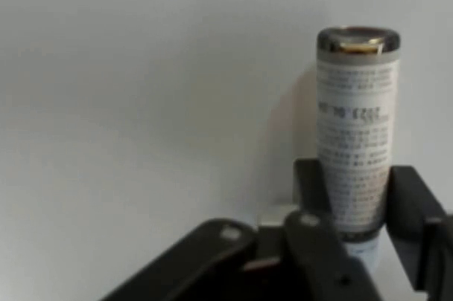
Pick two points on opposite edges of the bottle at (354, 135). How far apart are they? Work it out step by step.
Real size ≈ 2.2 cm
Opposite edges: (316, 133), (392, 138)
Size in the image = sqrt((392 - 316)^2 + (138 - 133)^2) = 76 px
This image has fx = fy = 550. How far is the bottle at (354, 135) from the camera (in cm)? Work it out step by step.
Distance from the camera = focal length * real size / size in the image = 550 * 2.2 / 76 = 15.9 cm
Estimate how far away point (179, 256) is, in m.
0.11
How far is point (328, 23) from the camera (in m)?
0.17
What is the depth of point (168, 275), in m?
0.10
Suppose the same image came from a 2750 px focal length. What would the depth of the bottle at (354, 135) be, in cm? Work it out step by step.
Distance from the camera = focal length * real size / size in the image = 2750 * 2.2 / 76 = 79.6 cm
